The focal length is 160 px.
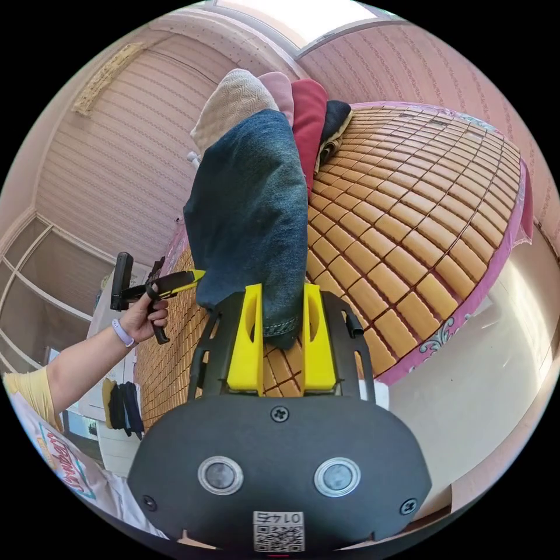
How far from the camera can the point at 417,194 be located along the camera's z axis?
11.0 cm

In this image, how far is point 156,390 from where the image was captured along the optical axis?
0.381 m

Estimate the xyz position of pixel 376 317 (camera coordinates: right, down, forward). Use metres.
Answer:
(0.069, 0.023, 0.107)

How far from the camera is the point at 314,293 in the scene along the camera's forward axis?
0.339 ft

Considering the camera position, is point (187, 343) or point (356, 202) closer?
point (356, 202)

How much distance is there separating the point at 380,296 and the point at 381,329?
25 millimetres

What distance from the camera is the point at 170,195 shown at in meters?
1.161

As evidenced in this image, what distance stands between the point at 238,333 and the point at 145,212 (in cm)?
182.0

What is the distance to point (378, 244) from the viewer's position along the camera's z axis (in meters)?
0.124

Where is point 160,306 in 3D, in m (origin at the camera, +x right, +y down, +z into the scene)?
(-0.220, 0.037, 0.247)

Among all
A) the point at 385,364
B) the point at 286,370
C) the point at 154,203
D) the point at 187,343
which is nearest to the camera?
the point at 385,364

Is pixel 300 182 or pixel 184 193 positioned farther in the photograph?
pixel 184 193

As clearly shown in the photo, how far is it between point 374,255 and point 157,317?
13.16 inches

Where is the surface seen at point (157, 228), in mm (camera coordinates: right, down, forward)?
(-1258, -576, 1315)

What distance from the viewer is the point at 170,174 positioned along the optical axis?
1038 mm

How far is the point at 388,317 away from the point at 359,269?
1.84 inches

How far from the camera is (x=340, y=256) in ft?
0.476

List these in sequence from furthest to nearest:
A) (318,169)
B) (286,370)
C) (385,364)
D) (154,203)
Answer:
(154,203)
(318,169)
(286,370)
(385,364)

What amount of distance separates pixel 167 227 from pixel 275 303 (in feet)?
5.889

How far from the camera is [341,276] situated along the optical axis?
13.8cm

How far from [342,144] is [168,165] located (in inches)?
60.54

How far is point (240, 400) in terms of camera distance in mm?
48

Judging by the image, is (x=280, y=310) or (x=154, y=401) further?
(x=154, y=401)
